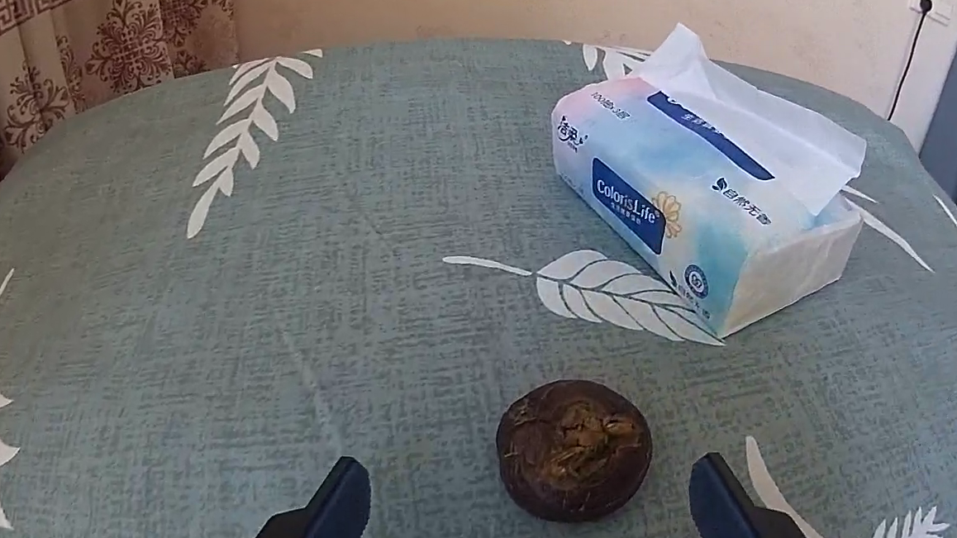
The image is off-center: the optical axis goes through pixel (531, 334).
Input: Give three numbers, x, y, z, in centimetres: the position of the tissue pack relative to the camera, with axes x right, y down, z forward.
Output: 6.0, -3.8, 16.8
